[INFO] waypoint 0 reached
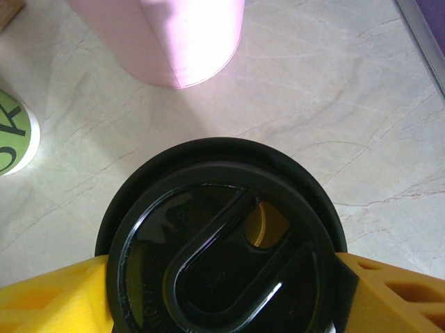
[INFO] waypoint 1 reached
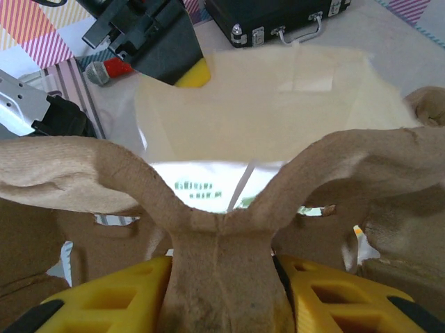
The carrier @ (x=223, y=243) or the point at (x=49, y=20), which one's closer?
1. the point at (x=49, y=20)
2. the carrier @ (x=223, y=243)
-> 2. the carrier @ (x=223, y=243)
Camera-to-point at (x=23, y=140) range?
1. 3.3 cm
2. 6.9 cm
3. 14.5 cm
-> 2. 6.9 cm
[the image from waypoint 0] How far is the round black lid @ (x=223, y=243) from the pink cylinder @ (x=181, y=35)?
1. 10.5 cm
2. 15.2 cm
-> 1. 10.5 cm
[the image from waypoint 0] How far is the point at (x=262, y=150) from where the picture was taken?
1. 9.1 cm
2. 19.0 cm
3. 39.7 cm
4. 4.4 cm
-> 1. 9.1 cm
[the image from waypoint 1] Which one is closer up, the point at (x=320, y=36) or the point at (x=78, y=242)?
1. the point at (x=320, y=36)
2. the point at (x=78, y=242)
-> 2. the point at (x=78, y=242)
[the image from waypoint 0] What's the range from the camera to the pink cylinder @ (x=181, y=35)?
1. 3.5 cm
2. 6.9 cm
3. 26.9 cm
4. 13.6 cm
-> 4. 13.6 cm
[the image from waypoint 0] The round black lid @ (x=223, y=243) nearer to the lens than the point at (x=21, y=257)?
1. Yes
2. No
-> 1. Yes
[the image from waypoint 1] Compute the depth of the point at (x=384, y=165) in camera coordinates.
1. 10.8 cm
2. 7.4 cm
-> 2. 7.4 cm
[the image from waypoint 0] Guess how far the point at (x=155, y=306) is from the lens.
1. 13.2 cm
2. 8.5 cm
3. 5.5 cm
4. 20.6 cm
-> 2. 8.5 cm
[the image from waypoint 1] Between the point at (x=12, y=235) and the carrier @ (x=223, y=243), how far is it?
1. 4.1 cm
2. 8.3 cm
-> 2. 8.3 cm
